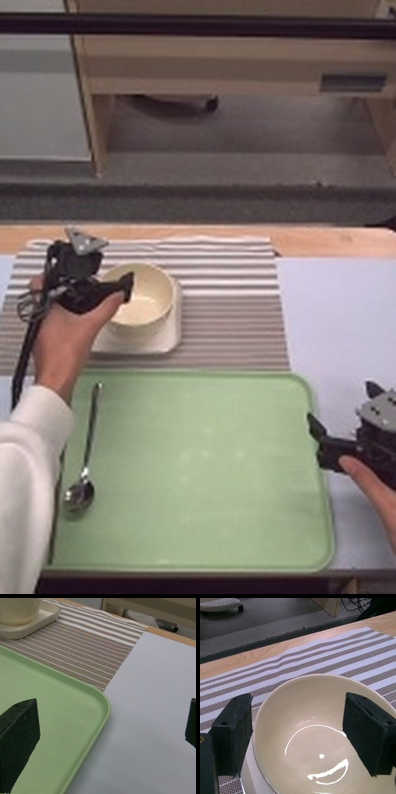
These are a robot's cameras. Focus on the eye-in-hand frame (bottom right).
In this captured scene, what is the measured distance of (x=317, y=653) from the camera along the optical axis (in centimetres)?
30.5

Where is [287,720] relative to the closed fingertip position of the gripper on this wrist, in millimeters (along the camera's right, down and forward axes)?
(-10, 18, 67)

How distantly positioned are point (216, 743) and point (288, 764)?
0.440 ft

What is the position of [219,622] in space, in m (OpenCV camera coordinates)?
(-0.665, -0.619, 1.426)

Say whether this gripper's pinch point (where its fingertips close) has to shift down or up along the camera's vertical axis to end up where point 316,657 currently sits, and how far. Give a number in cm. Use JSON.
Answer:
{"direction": "up", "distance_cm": 7.0}

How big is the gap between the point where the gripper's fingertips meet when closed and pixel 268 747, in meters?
0.06

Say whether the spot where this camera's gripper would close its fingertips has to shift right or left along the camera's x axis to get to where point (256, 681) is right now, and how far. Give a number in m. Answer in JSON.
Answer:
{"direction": "left", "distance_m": 0.061}

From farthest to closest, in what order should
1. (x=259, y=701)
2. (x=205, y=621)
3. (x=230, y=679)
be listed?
(x=205, y=621), (x=230, y=679), (x=259, y=701)

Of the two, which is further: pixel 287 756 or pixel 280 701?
pixel 287 756

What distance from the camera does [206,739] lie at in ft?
0.20

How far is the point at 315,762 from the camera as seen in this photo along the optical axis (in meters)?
0.19

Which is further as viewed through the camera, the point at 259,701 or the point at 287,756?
the point at 259,701

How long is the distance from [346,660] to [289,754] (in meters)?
0.18

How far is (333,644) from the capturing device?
32.5 cm

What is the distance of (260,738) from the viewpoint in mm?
142

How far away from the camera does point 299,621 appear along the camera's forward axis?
1467mm

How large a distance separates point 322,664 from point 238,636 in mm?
1205

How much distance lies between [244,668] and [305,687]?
0.16 meters

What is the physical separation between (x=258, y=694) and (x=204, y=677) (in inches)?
4.54

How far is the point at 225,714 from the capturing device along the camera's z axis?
7.5 cm

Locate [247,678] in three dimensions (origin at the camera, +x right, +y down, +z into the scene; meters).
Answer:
(-0.079, -0.027, 0.268)

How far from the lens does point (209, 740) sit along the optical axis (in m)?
0.06

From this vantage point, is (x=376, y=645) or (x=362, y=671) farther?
(x=376, y=645)

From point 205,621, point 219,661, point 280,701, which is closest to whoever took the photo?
point 280,701

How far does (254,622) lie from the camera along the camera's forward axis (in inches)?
56.82

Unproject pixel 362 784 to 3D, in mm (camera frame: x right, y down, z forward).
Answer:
(62, 85, 176)

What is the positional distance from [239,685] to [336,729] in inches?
5.80
